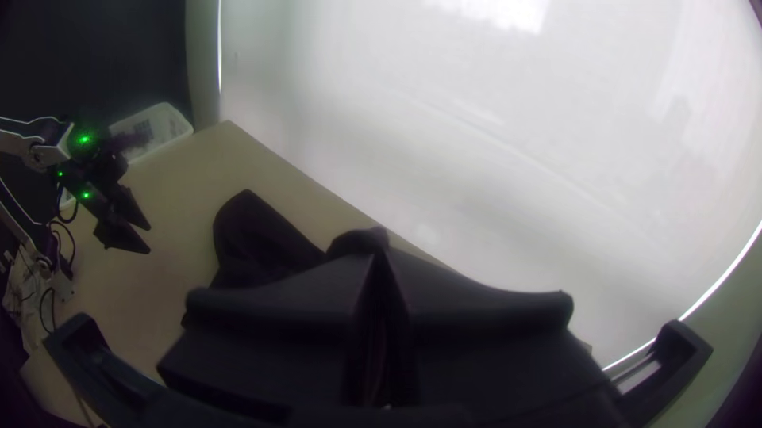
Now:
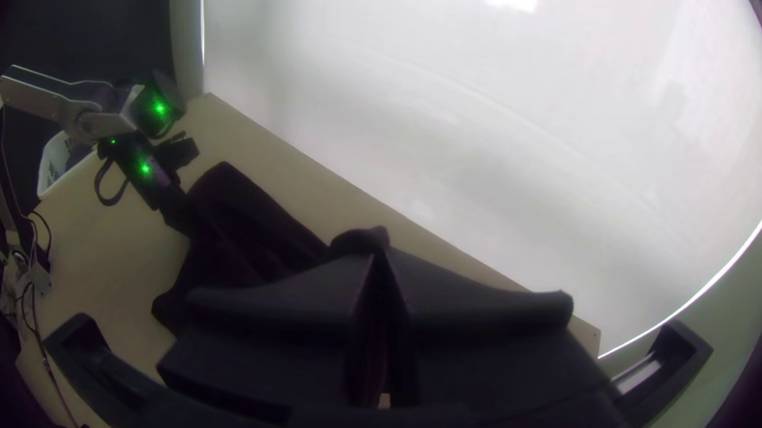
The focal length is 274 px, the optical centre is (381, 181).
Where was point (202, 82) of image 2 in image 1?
[219, 110]
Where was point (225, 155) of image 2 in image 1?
[245, 183]
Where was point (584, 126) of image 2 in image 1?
[571, 159]
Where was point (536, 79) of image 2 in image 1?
[527, 119]
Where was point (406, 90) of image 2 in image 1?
[412, 128]
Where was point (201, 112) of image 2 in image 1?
[218, 139]
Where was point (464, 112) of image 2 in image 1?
[464, 148]
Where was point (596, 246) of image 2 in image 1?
[587, 266]
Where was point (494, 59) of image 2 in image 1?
[490, 101]
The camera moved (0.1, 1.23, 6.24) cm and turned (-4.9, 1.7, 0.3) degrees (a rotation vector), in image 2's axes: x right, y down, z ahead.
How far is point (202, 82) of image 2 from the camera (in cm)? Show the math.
Match in image 1: (219, 110)
Lens distortion: too large to triangulate
Depth: about 100.3 cm
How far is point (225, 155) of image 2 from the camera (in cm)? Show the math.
Match in image 1: (245, 183)
Lens distortion: too large to triangulate
Depth: about 52.7 cm
